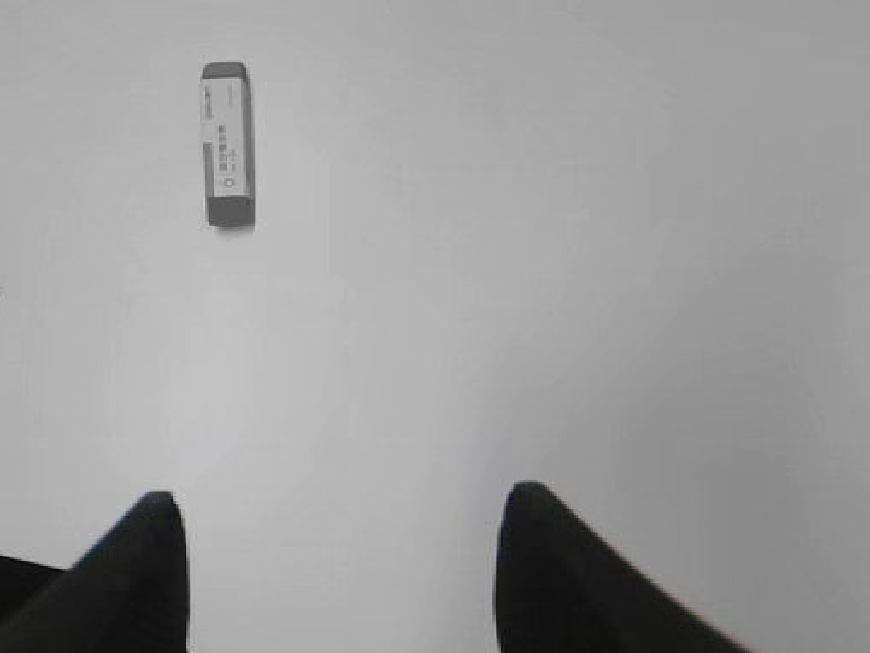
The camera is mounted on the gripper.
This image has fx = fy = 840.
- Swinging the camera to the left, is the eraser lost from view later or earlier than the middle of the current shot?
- later
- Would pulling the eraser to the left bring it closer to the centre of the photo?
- no
